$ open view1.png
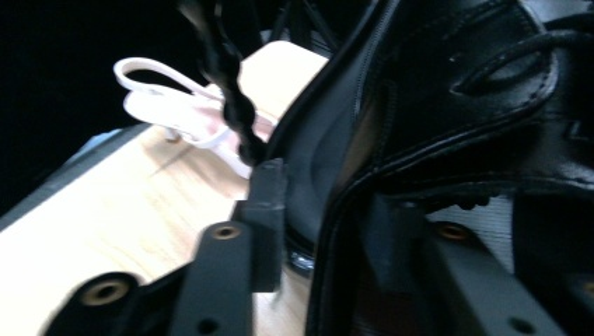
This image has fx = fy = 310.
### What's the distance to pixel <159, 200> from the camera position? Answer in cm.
32.8

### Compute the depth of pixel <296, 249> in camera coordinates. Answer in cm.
16.8

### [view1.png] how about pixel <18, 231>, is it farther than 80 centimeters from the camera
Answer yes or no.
no

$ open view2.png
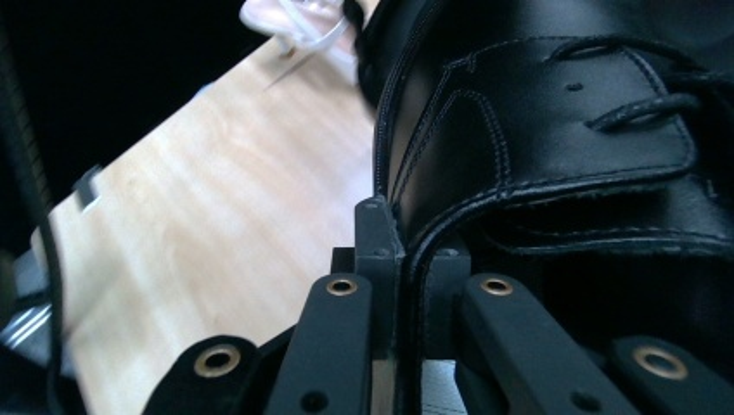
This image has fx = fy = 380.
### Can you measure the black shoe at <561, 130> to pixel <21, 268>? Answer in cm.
162.1

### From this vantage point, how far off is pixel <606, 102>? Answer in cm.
9.0

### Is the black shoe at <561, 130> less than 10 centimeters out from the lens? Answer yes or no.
yes

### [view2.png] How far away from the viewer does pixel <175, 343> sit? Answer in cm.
32.3

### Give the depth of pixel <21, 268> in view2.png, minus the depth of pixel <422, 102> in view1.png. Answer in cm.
113.0

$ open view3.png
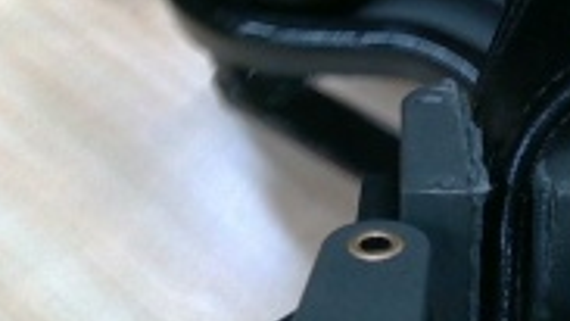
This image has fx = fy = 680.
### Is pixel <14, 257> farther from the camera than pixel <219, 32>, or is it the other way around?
pixel <14, 257>

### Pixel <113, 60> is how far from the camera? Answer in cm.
39.2

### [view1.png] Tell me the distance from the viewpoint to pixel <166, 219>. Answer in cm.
31.4

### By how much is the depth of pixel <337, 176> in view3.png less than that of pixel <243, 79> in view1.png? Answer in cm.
10.6

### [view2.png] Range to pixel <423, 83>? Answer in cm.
13.8

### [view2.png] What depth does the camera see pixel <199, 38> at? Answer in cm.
95.8

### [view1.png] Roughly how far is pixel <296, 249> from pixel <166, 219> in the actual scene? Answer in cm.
19.9

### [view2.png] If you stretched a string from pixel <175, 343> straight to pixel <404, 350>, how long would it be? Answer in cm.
30.7

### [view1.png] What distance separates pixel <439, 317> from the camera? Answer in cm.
5.8

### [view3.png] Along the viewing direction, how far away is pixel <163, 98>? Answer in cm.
37.2

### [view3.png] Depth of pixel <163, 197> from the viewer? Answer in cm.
34.4

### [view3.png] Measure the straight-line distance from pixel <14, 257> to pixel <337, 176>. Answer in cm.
15.2

